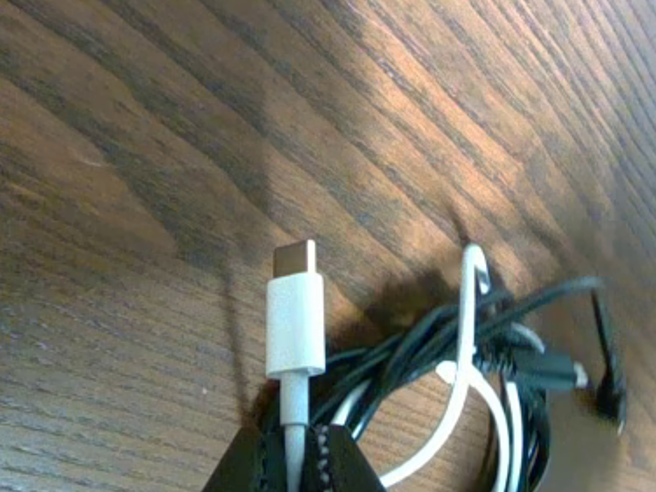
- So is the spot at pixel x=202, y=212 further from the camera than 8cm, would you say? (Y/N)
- Y
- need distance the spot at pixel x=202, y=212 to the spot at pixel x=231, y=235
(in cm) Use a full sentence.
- The 3D distance between the spot at pixel x=202, y=212 and the spot at pixel x=231, y=235 comes to 0.9cm.
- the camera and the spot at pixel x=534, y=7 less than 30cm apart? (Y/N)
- Y
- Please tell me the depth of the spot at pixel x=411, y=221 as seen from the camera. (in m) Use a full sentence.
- The estimated depth of the spot at pixel x=411, y=221 from the camera is 0.157m.
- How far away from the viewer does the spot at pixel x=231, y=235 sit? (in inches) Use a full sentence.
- The estimated depth of the spot at pixel x=231, y=235 from the camera is 4.9in.
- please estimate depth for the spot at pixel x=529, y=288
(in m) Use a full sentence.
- The spot at pixel x=529, y=288 is at a depth of 0.195m.
